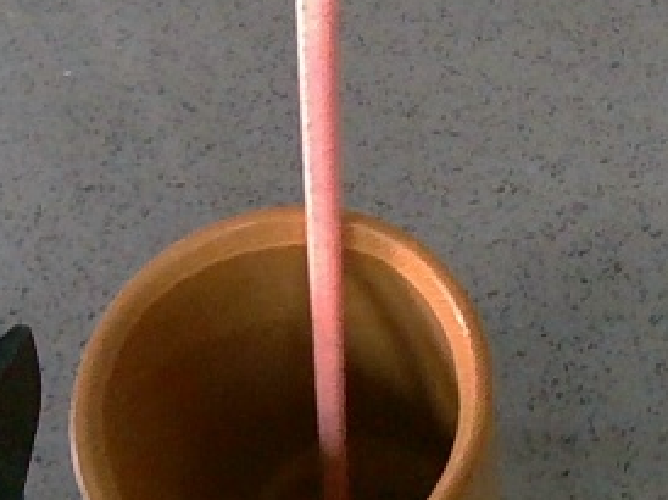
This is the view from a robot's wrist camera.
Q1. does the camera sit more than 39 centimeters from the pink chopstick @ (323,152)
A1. no

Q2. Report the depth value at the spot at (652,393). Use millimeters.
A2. 314 millimeters

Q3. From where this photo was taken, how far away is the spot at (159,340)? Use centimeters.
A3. 21.3 centimeters

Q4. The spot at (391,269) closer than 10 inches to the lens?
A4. yes

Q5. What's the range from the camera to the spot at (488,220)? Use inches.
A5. 14.1 inches

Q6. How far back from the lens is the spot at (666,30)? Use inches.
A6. 15.6 inches

